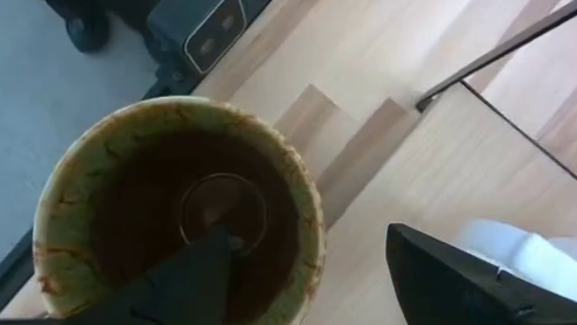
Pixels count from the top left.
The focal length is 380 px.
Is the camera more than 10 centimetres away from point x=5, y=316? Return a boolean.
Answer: true
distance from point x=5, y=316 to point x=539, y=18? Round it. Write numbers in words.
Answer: thirty-nine centimetres
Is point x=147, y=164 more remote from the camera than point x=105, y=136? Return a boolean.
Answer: true
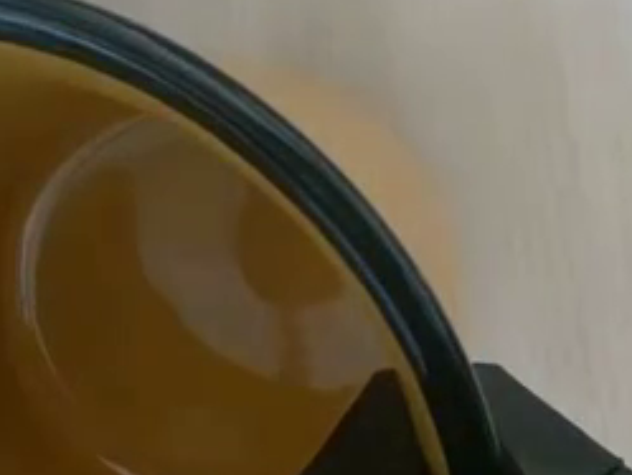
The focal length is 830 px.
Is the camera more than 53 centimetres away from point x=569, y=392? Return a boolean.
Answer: false
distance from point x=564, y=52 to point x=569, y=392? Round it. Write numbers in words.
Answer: ten centimetres
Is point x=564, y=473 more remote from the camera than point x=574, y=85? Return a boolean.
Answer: false
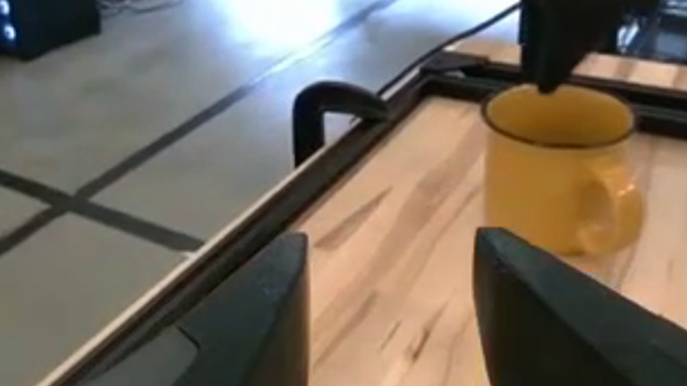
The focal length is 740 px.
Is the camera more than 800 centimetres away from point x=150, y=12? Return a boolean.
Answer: false
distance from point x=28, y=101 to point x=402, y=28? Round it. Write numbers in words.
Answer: one hundred sixty-eight centimetres
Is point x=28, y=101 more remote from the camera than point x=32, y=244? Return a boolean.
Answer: true
